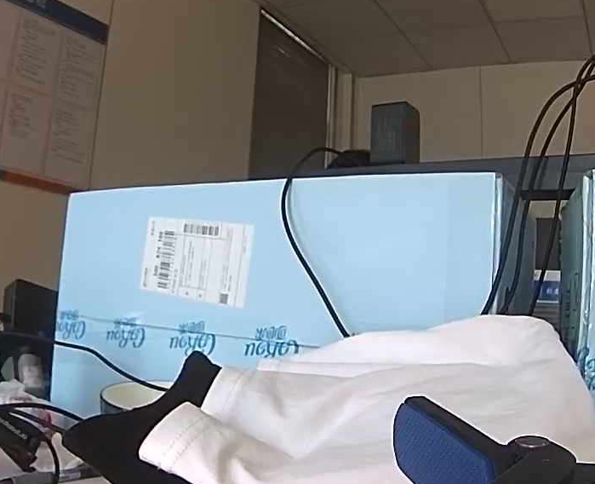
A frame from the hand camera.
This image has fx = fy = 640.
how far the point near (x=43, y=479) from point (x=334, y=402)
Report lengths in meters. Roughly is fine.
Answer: 0.3 meters
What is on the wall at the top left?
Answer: A poster with printed text
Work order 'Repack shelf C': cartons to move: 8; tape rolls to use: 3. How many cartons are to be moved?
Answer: The work order says 8 cartons are to be moved.
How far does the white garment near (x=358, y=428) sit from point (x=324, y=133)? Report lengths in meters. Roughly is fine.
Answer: 4.3 meters
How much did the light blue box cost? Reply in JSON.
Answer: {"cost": null, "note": "can't tell from the photo"}
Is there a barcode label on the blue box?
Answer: Yes, on its front.
